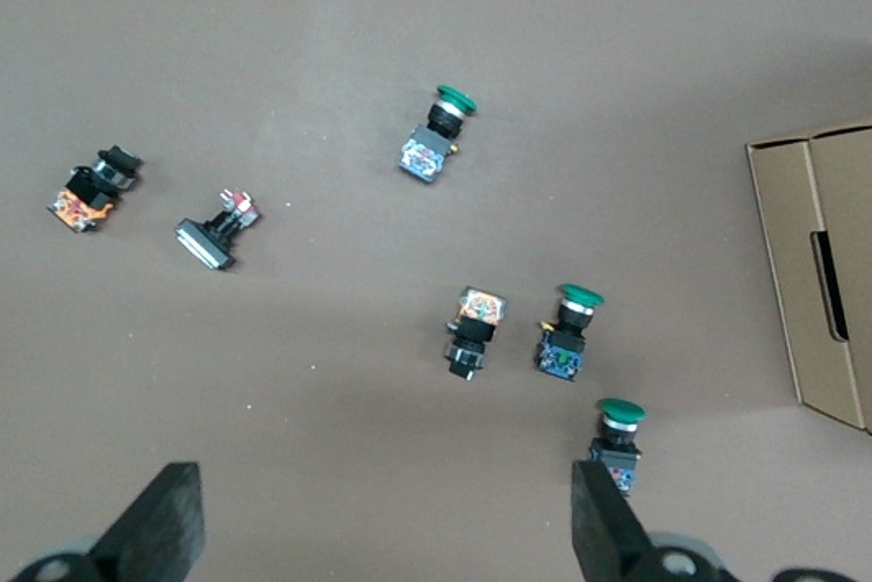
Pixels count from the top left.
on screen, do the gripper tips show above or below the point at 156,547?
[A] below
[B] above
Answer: [B] above
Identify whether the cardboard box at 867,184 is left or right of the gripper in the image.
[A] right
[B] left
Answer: [A] right
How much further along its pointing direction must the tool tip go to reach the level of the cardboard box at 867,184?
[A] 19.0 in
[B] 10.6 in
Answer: [B] 10.6 in
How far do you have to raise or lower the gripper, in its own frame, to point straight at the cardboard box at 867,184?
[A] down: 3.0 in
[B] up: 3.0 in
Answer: [B] up: 3.0 in
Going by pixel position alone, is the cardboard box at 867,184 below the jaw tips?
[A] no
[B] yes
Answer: [A] no
